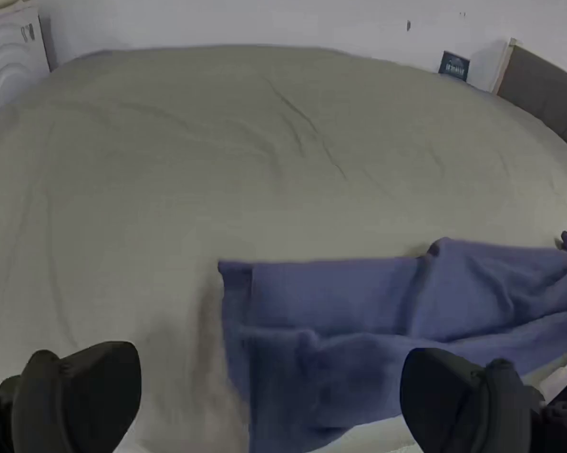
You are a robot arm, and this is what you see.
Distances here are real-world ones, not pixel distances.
The distance separating point (209, 74) and point (54, 159) is roughly 0.38 m.
Between point (432, 83) and point (209, 74), the nearer to the camera turns out to be point (209, 74).
The distance between the lens and point (250, 204) is 0.26 m.
